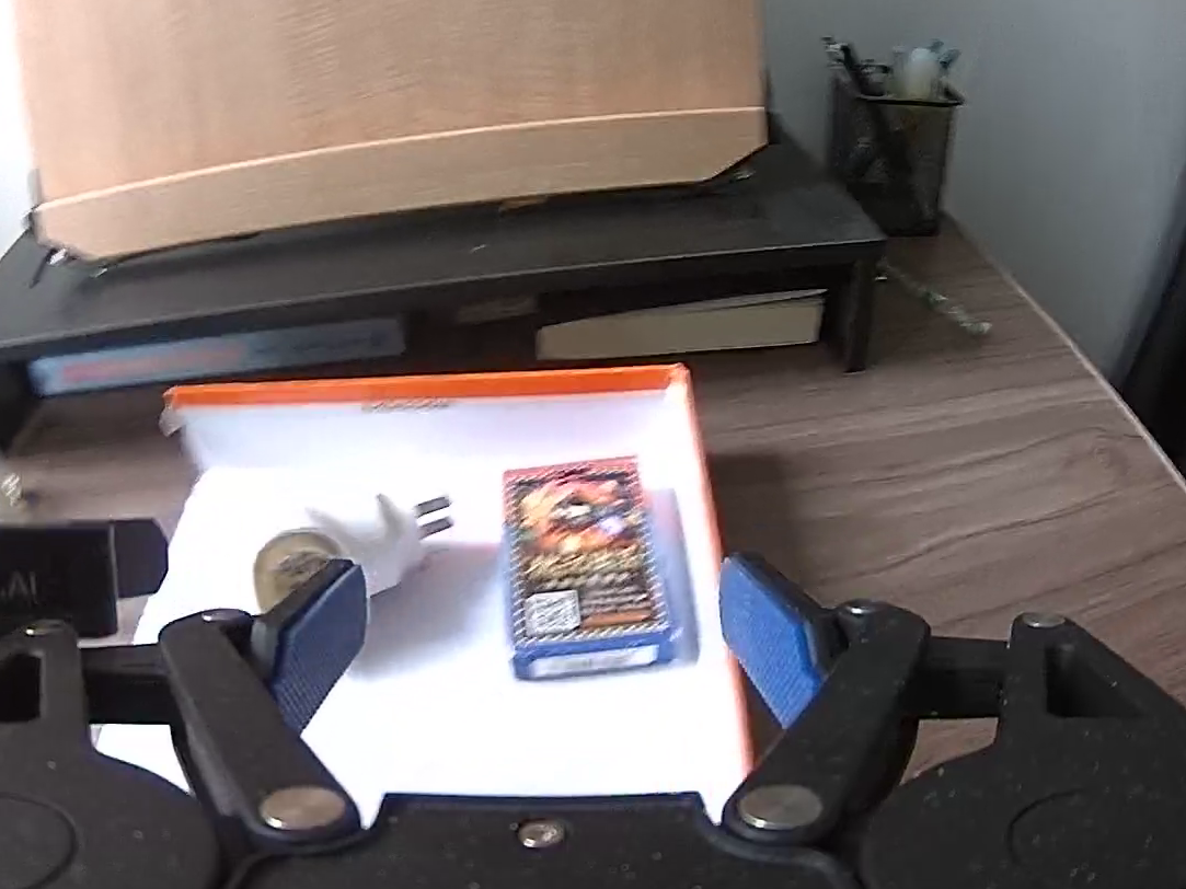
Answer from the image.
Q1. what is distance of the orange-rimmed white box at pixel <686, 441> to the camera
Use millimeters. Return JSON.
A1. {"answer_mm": 300}

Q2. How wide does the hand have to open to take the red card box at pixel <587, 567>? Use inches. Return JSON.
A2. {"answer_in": 2.2}

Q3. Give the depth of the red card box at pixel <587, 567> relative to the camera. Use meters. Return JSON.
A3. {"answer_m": 0.286}

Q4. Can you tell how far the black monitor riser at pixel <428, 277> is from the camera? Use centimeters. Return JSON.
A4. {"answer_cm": 35.4}

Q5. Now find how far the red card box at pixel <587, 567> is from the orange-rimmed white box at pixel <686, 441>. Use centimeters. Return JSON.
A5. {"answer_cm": 5.9}

